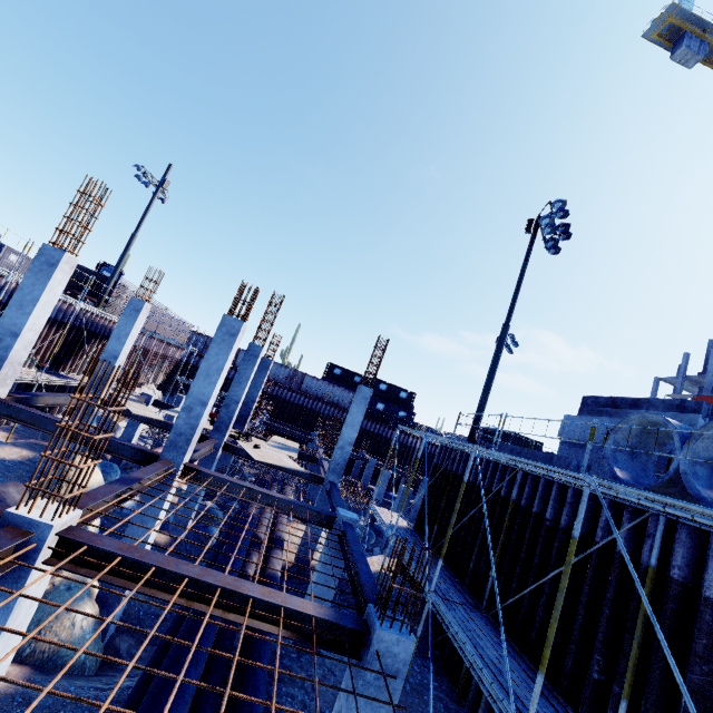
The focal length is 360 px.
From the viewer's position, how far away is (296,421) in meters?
38.8

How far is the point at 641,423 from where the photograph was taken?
809 centimetres

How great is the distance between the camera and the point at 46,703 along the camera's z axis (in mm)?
6465

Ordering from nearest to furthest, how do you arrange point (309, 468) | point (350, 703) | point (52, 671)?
point (350, 703) → point (52, 671) → point (309, 468)

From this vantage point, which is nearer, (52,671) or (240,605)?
(240,605)

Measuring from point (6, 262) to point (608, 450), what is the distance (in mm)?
41935

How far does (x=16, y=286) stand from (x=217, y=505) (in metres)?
13.6

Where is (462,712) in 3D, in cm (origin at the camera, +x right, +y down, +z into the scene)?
(260, 868, 870)

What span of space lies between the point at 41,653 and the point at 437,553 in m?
11.1

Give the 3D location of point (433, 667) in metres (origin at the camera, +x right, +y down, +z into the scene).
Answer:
(2.20, 8.83, 10.11)

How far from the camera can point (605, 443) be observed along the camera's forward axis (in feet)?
27.8

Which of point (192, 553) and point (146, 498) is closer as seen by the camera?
point (146, 498)

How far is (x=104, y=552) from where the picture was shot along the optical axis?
4766 mm

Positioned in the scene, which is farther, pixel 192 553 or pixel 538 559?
pixel 192 553

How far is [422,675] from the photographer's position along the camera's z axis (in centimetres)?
959

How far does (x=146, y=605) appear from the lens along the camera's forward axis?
36.0 ft

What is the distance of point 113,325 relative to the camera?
922 inches

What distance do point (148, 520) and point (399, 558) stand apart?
7.17 m

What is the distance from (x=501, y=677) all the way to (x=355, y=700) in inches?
175

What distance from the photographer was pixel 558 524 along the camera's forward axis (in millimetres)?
8414

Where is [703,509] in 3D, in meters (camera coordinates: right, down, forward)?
(4.13, 1.82, 4.24)

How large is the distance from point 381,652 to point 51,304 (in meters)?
11.4

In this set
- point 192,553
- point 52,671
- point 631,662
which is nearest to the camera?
point 631,662
